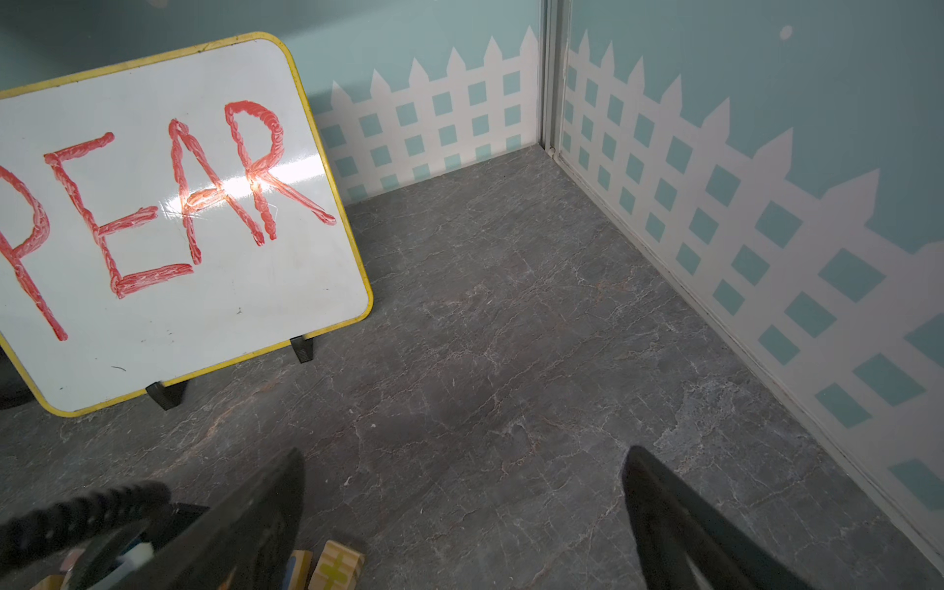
1. Is the pixel column number of the whiteboard seen at 201,296 higher than that of the image's centre column?
no
2. Could a small rightward step, from the camera's view, help line the gripper up with the block seen at 339,566?
no
3. Swinging the camera left or right would put the whiteboard seen at 201,296 farther from the centre of view. Which is it?
right
4. Shifting the gripper to the camera's right: is that moving closer to the block seen at 339,566?
no
